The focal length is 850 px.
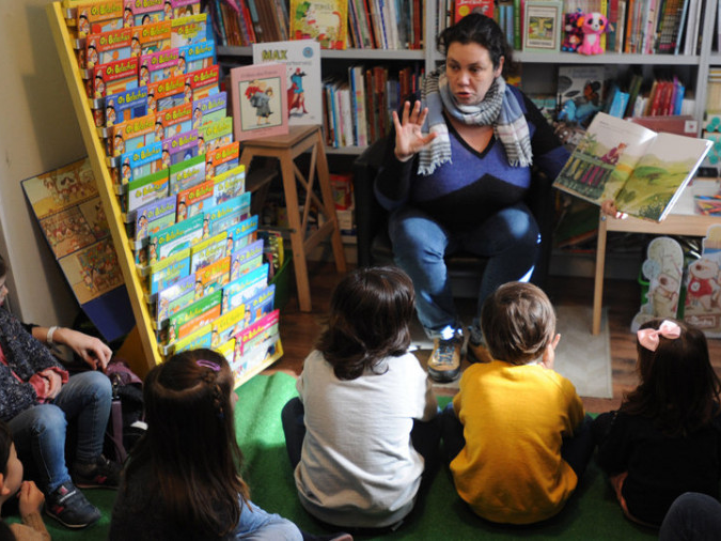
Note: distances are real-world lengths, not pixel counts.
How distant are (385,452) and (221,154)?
118 cm

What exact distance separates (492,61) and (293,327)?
1.28 m

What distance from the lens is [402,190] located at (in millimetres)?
2980

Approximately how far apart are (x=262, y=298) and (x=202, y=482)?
4.18 ft

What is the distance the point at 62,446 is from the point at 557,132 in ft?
7.29

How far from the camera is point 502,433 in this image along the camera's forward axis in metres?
2.07

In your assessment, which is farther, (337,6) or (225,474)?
(337,6)

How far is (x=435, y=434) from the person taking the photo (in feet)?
7.85

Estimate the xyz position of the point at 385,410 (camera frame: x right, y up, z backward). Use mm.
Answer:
(61, -345, -2099)

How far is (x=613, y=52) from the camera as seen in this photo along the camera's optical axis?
10.8 ft

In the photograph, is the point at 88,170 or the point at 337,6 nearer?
the point at 88,170

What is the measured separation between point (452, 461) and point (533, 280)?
41.3 inches

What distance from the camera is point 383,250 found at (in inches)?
123

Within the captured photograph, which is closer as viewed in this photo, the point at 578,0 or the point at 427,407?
the point at 427,407

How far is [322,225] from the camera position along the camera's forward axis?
375 cm

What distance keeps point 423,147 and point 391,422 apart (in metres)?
1.10

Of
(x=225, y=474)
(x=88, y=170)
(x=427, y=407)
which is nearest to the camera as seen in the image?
(x=225, y=474)

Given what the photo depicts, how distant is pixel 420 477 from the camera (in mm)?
2245

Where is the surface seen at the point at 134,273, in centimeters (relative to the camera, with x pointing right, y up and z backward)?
(-67, -1, -254)

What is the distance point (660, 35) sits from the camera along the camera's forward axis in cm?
325

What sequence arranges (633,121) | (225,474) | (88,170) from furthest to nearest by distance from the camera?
1. (633,121)
2. (88,170)
3. (225,474)

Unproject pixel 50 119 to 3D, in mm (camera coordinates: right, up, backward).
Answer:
(-963, 470, -2666)

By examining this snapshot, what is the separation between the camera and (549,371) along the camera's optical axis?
2199 mm
